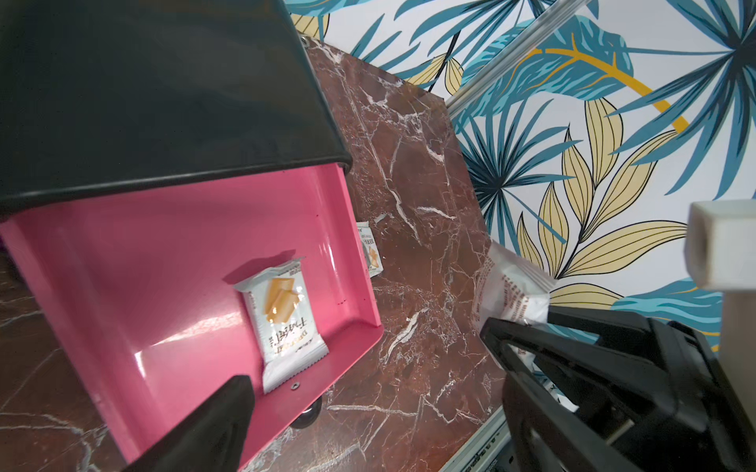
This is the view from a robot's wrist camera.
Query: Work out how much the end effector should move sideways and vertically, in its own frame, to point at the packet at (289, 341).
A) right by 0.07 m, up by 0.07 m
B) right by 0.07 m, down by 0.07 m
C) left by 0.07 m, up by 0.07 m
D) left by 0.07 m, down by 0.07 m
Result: D)
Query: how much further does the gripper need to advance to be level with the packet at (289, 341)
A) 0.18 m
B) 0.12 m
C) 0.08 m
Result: C)
